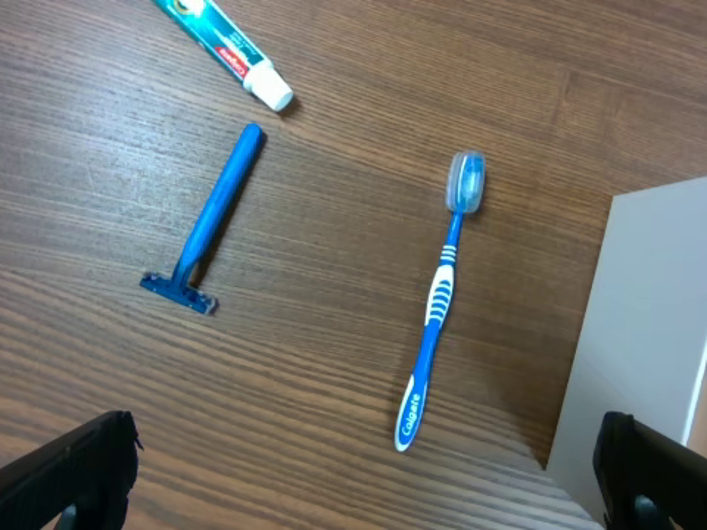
What distance separates point (121,167) from point (354,485)?
A. 0.375 m
B. 0.237 m
Answer: B
Is the separation between point (199,134) and the camera under 0.7 m?
A. No
B. Yes
Answer: B
What is the depth value of point (121,167)?
A. 0.086 m
B. 0.285 m
C. 0.048 m
D. 0.157 m
Answer: B
Could you estimate how far point (31,352) is from the camera?
A. 0.282 m
B. 0.045 m
C. 0.082 m
D. 0.152 m
Answer: A
How far into the scene is point (659,181), counting from the camera?
A. 0.305 m
B. 0.499 m
Answer: A
Tell me how far into the scene point (354,485) sits, measured from the camera.
A. 0.517 m
B. 0.294 m
C. 0.910 m
Answer: B
what depth is point (11,261) at
A. 0.281 m
B. 1.575 m
C. 0.887 m
D. 0.499 m
Answer: A
How far does the camera sit from point (389,405)?
A. 0.162 m
B. 0.980 m
C. 0.295 m
D. 0.537 m
Answer: C
